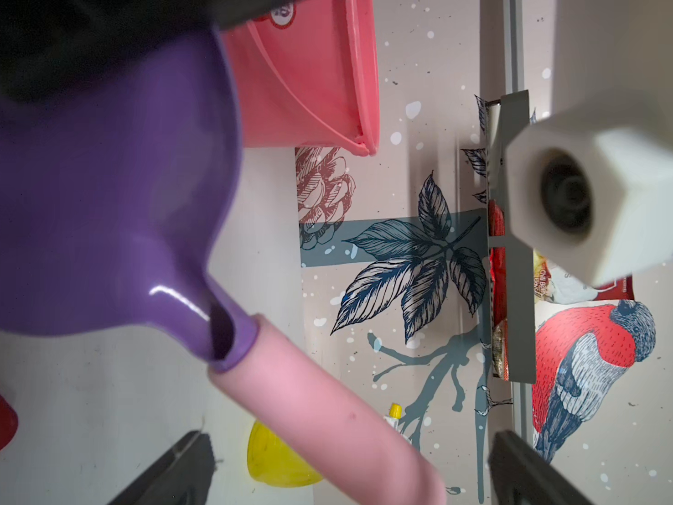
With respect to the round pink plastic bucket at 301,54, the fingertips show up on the right side of the frame.
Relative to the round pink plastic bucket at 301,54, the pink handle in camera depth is closer.
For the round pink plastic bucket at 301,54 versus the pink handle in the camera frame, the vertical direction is up.
